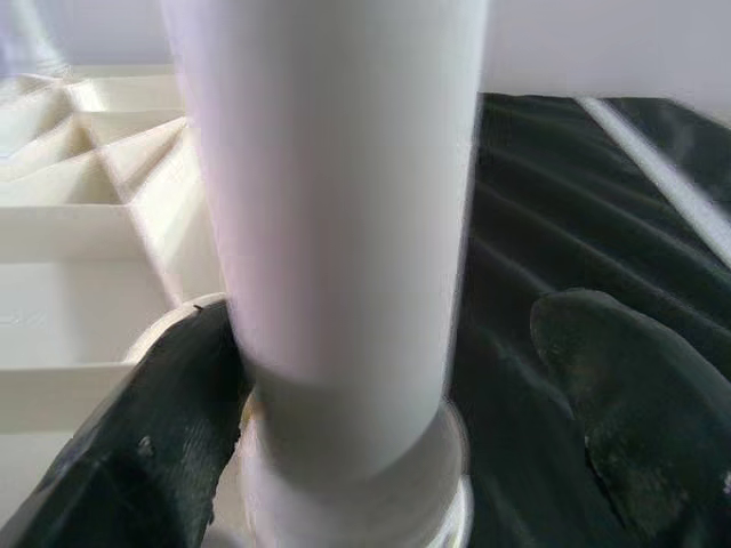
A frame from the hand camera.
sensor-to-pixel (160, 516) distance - 6.0 cm.
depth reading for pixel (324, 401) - 7.1 cm.
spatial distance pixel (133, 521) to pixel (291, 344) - 2.9 cm.
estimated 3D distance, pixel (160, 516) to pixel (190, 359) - 2.1 cm.
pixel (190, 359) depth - 6.9 cm.
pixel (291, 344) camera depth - 6.7 cm.
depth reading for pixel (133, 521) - 5.8 cm.
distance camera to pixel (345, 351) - 6.6 cm.
